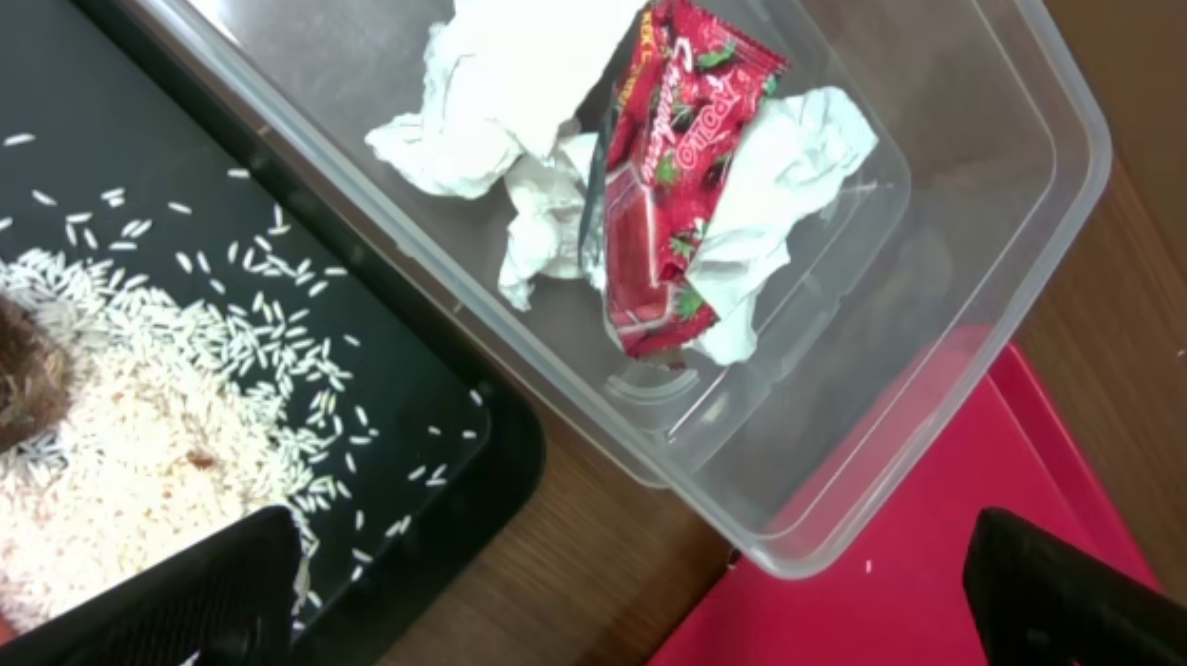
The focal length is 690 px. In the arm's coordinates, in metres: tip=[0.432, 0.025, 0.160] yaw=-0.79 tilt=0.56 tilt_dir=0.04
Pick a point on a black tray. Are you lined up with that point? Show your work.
Black tray: pixel (70, 91)
Going straight down, the gripper lands at: (454, 369)
Error right in the picture: about -0.112 m
Error up in the picture: about 0.089 m
Picture right, in the arm's axes = (cos(yaw), sin(yaw)) = (cos(-0.79), sin(-0.79)) = (0.704, -0.710)
Picture up, in the arm's axes = (-sin(yaw), cos(yaw)) = (0.710, 0.704)
Move = error right * picture right + error up * picture up = -0.112 * (0.704, -0.710) + 0.089 * (0.710, 0.704) = (-0.016, 0.142) m
Goal = tip + move = (0.432, 0.025) + (-0.016, 0.142) = (0.416, 0.167) m
Distance to move = sqrt((-0.016)^2 + 0.142^2) = 0.143 m
Lined up (within 0.02 m)? 0.143 >= 0.02, so no
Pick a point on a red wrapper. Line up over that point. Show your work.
Red wrapper: pixel (703, 76)
Going straight down, the gripper lands at: (454, 369)
Error right in the picture: about 0.080 m
Error up in the picture: about 0.106 m
Picture right, in the arm's axes = (cos(yaw), sin(yaw)) = (cos(-0.79), sin(-0.79)) = (0.704, -0.710)
Picture up, in the arm's axes = (-sin(yaw), cos(yaw)) = (0.710, 0.704)
Move = error right * picture right + error up * picture up = 0.080 * (0.704, -0.710) + 0.106 * (0.710, 0.704) = (0.132, 0.018) m
Goal = tip + move = (0.432, 0.025) + (0.132, 0.018) = (0.564, 0.043) m
Distance to move = sqrt(0.132^2 + 0.018^2) = 0.133 m
Lined up to begin with (within 0.02 m)? 0.133 >= 0.02, so no
